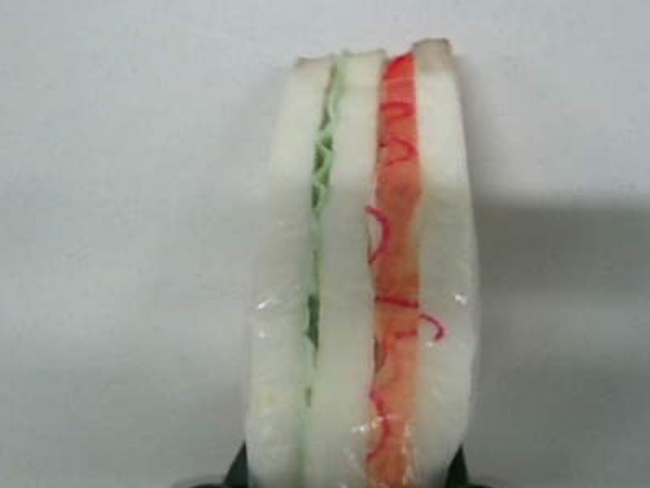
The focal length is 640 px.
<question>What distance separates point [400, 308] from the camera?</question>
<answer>13.0cm</answer>
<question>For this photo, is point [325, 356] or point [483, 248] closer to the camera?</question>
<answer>point [325, 356]</answer>
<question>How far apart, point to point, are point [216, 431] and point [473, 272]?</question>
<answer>14.0cm</answer>
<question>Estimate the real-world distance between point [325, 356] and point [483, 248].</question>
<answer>9.5cm</answer>
